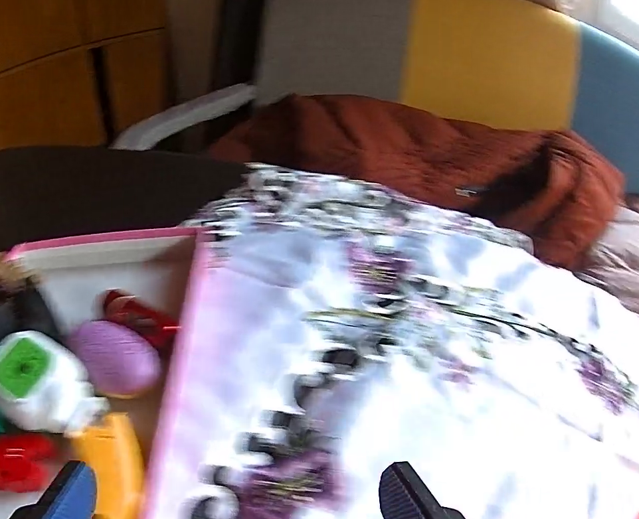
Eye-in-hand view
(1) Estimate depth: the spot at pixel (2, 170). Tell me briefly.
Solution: The distance from the camera to the spot at pixel (2, 170) is 21.9 inches.
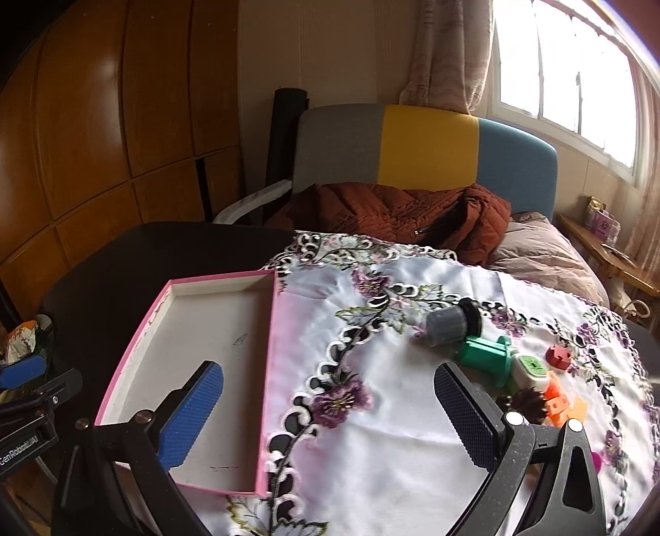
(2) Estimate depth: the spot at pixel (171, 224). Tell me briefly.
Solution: The distance from the camera to the spot at pixel (171, 224) is 26.1 inches.
